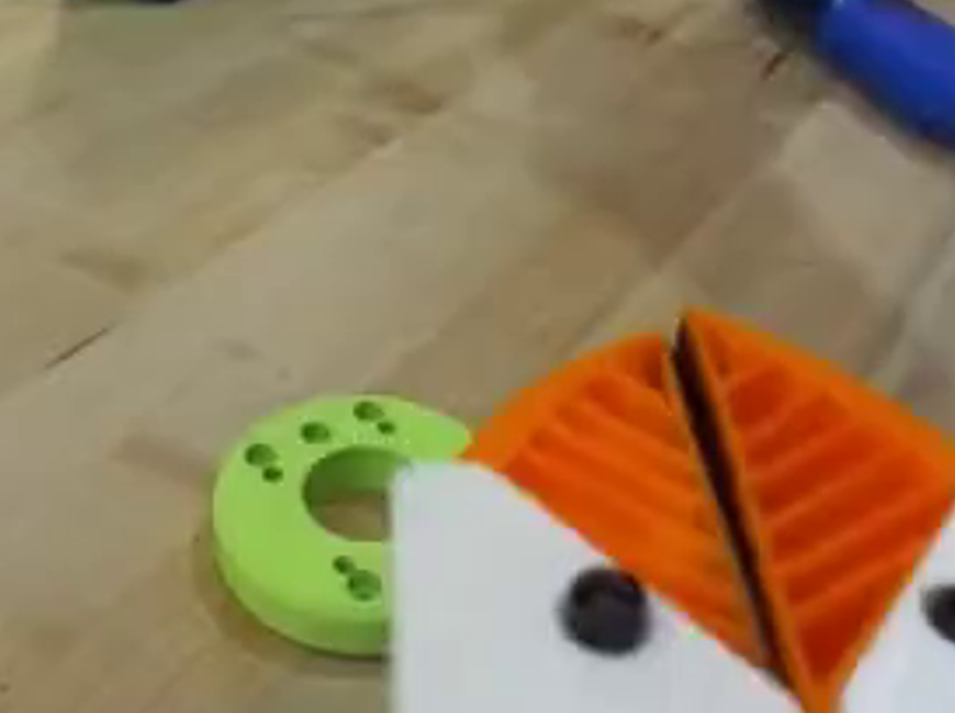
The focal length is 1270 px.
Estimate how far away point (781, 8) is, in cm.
65.1
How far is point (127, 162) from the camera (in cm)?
51.8
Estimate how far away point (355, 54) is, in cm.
60.1
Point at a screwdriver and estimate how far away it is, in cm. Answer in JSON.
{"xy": [921, 68], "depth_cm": 55.9}
